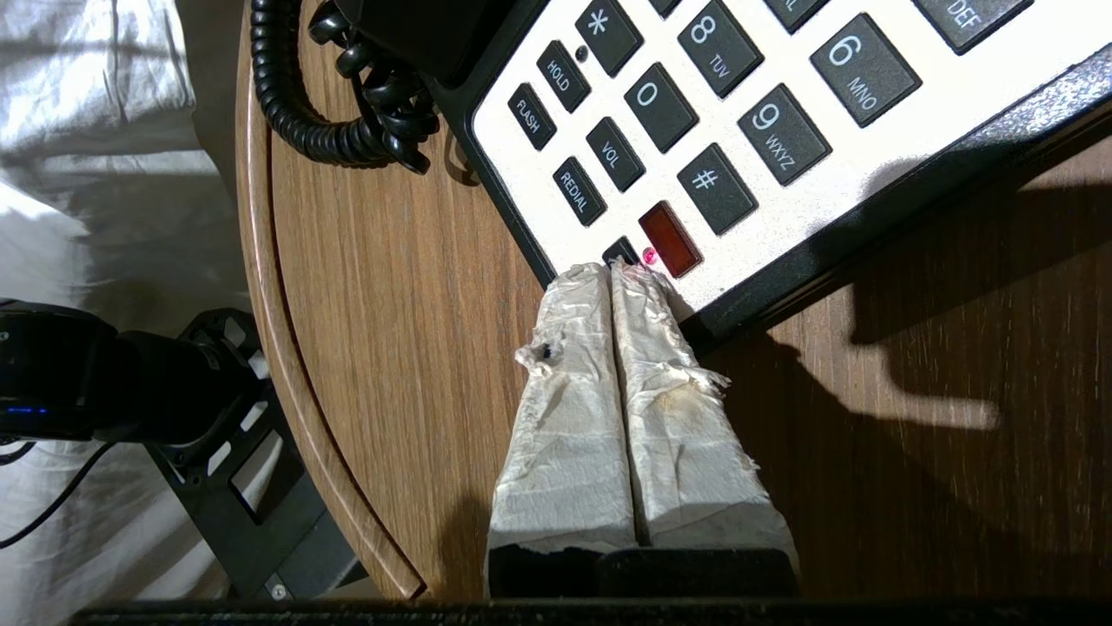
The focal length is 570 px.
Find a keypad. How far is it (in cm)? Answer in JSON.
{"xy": [866, 72], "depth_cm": 8.8}
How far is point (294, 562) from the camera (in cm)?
42.6
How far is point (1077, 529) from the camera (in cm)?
11.3
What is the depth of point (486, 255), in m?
0.20
